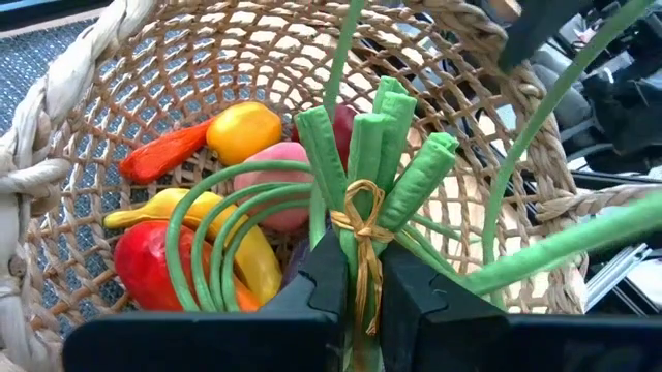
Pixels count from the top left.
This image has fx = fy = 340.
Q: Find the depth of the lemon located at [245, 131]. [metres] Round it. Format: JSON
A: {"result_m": 0.29}
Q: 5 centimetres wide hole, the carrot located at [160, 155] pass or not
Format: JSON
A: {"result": true}
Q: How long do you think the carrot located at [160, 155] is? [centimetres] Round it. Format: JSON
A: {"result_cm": 7}
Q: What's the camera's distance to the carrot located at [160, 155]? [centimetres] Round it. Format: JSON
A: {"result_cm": 27}
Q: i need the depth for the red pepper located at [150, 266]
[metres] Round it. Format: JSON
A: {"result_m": 0.21}
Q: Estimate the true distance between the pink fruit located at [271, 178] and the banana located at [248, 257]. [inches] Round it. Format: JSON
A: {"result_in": 2}
